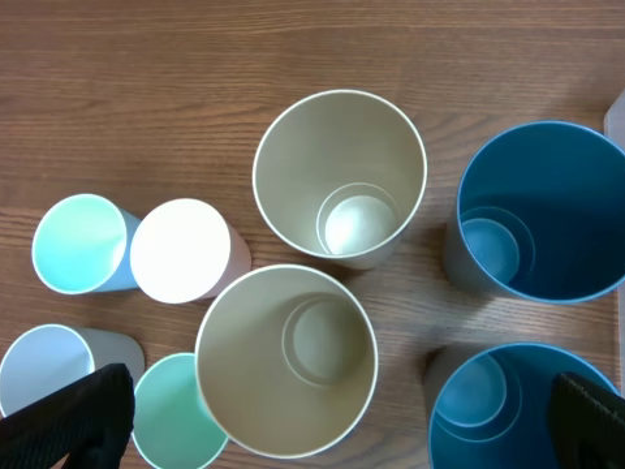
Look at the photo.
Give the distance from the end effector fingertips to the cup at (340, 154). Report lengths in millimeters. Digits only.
225

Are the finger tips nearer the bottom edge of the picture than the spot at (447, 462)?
no

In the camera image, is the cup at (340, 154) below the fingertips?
no

